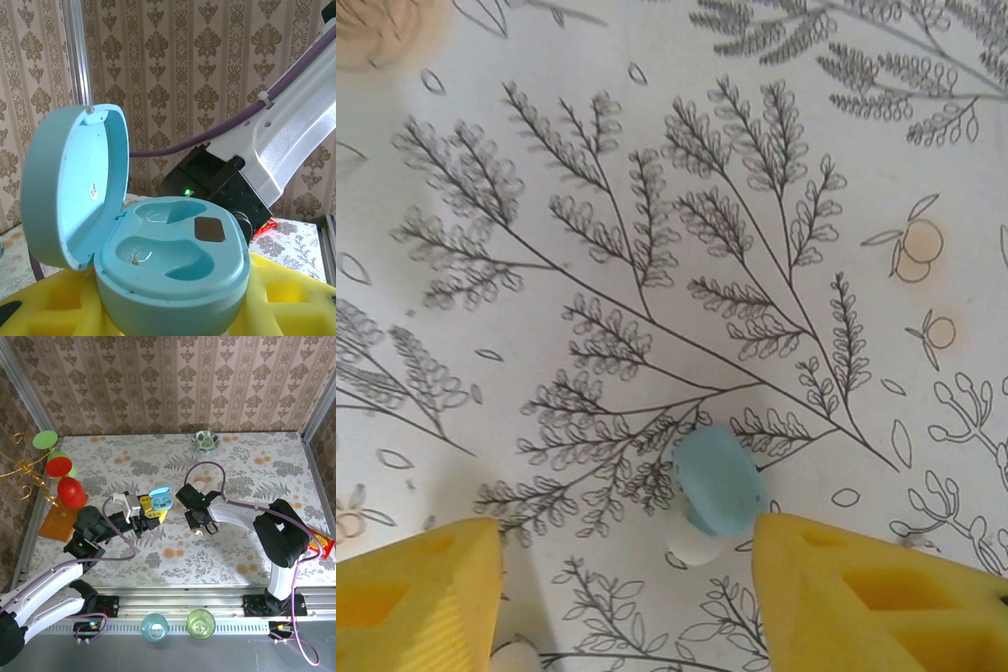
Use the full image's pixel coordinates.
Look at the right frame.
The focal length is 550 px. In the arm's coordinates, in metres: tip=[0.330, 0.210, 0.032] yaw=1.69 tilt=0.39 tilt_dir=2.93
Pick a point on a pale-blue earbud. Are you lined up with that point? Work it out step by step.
Pale-blue earbud: at (716, 483)
Going straight down, the gripper lands at: (614, 502)
Gap right in the picture ≈ 0.021 m
Gap up in the picture ≈ 0.004 m
Picture right, in the arm's axes = (cos(yaw), sin(yaw)) = (cos(1.69), sin(1.69)) = (-0.119, 0.993)
Picture up, in the arm's axes = (-sin(yaw), cos(yaw)) = (-0.993, -0.119)
Move = gap right · picture right + gap up · picture up = 0.021 · (-0.119, 0.993) + 0.004 · (-0.993, -0.119) = (-0.006, 0.020) m
Goal = tip + move = (0.330, 0.210) + (-0.006, 0.020) = (0.324, 0.230) m
Length of the move = √((-0.006)² + 0.020²) = 0.021 m
Lined up (within 0.02 m)? 0.021 ≥ 0.02, so no
